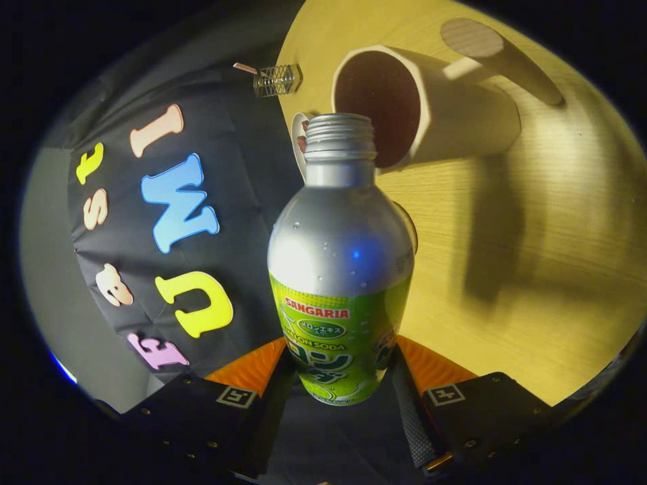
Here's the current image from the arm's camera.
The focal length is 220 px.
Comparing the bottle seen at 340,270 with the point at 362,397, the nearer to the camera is the bottle seen at 340,270.
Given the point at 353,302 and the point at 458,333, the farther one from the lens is the point at 458,333.
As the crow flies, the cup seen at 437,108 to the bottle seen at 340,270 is 9 cm.
